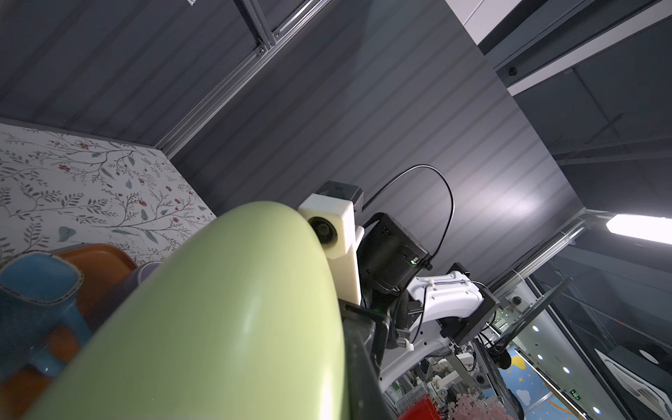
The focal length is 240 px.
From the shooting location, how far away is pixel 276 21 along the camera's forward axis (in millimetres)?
671

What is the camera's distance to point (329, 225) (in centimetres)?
14.7

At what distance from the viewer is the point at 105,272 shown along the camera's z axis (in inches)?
14.08

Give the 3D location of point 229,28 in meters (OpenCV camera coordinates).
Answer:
(-0.263, -0.415, 0.577)

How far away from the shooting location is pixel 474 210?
76.8cm

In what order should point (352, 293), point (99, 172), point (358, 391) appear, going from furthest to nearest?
1. point (99, 172)
2. point (352, 293)
3. point (358, 391)

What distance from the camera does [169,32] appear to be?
48.5 cm

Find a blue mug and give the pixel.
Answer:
(32, 291)

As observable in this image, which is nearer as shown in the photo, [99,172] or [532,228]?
[99,172]

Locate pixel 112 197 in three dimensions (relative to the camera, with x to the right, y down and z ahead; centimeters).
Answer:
(-43.6, -2.3, 45.8)

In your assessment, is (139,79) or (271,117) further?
(271,117)

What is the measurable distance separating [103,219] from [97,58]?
0.911 ft

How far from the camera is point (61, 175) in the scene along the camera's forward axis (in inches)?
15.77

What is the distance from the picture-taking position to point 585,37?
6.222ft

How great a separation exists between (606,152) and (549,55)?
3.260ft

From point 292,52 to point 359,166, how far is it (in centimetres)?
38.3

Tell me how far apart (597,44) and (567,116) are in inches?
34.57

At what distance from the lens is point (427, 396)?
81.1cm
